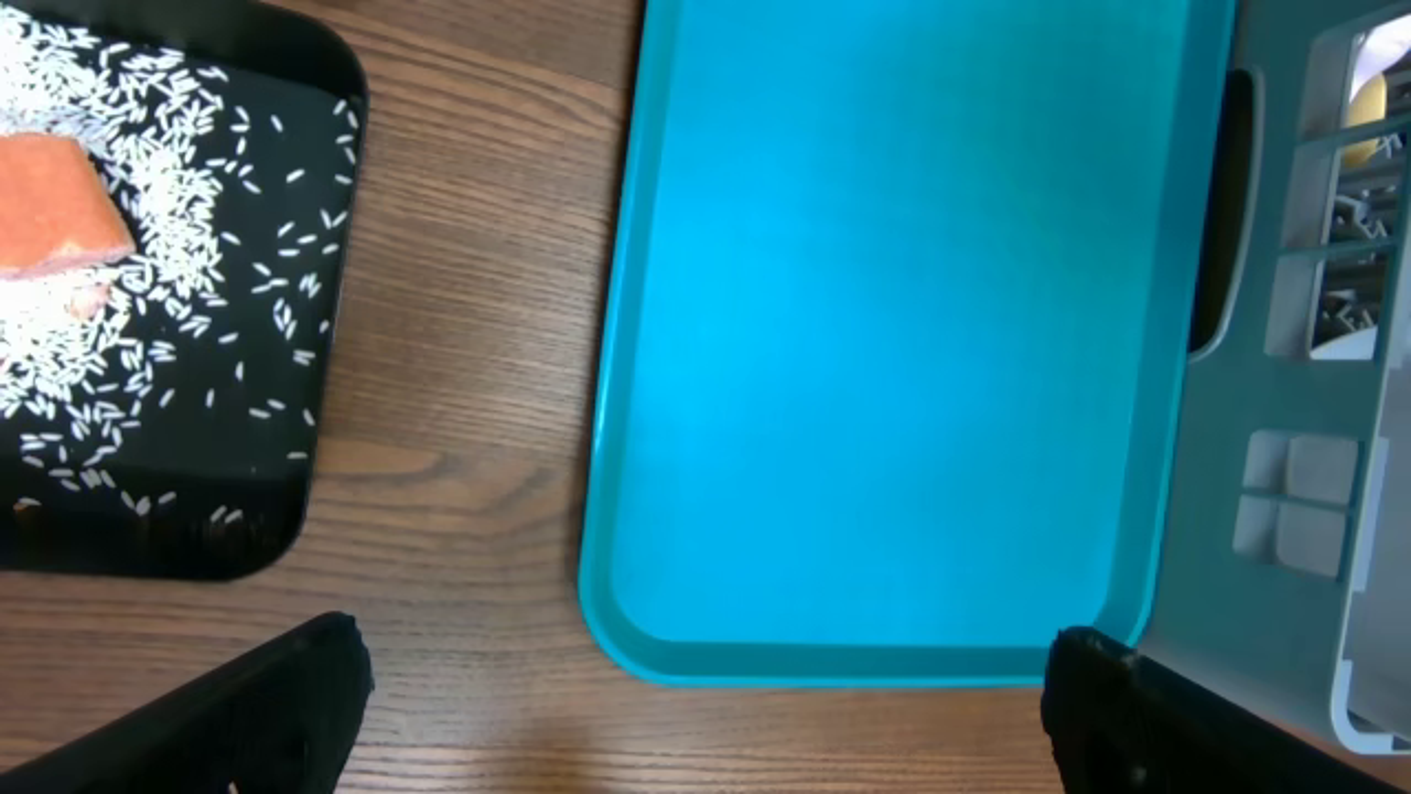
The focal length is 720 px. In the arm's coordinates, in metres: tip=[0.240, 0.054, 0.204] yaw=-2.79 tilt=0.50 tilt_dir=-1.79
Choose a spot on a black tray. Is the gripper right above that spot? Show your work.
Black tray: at (203, 453)
Going straight down, the gripper lands at: (560, 459)
Error right in the picture ≈ -0.129 m
Error up in the picture ≈ 0.006 m
Picture right, in the arm's axes = (cos(yaw), sin(yaw)) = (cos(-2.79), sin(-2.79)) = (-0.939, -0.344)
Picture up, in the arm's axes = (-sin(yaw), cos(yaw)) = (0.344, -0.939)
Move = error right * picture right + error up * picture up = -0.129 * (-0.939, -0.344) + 0.006 * (0.344, -0.939) = (0.123, 0.039) m
New position = tip + move = (0.240, 0.054) + (0.123, 0.039) = (0.363, 0.093) m
Distance to move = sqrt(0.123^2 + 0.039^2) = 0.129 m
Lined up (within 0.02 m)? 0.129 >= 0.02, so no
